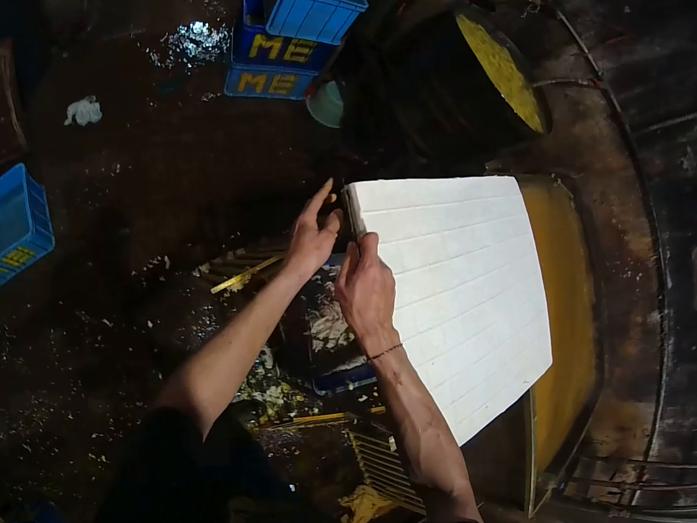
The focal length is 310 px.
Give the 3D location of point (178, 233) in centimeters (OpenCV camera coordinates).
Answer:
(-74.6, -12.9, 119.5)

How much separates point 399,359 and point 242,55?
4.711 feet

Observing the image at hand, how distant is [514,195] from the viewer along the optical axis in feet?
2.165

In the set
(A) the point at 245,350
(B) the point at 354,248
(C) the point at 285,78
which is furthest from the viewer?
(C) the point at 285,78

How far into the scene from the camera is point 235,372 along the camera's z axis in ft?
0.989

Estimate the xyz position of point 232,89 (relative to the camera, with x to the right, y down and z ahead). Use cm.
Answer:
(-59.6, -90.4, 132.6)

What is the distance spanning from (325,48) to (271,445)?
6.179ft

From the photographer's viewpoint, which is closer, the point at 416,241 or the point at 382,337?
the point at 382,337

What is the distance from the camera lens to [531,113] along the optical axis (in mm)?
841

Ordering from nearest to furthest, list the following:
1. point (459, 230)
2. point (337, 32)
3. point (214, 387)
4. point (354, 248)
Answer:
1. point (214, 387)
2. point (354, 248)
3. point (459, 230)
4. point (337, 32)

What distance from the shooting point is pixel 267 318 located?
0.356m

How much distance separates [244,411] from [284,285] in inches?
40.95

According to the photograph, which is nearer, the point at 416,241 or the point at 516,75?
the point at 416,241

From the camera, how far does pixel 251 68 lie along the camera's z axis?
3.997ft

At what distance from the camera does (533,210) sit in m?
1.088

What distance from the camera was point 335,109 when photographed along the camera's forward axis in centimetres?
157.5

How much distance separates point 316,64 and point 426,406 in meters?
1.569

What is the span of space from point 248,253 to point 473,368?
1.036m

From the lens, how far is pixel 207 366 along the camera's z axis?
27.6 cm

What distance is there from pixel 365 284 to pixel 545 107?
3.753ft

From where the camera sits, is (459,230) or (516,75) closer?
(459,230)

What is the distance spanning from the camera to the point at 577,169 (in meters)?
1.203

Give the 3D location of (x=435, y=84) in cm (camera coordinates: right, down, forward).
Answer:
(28.5, -57.7, 84.2)
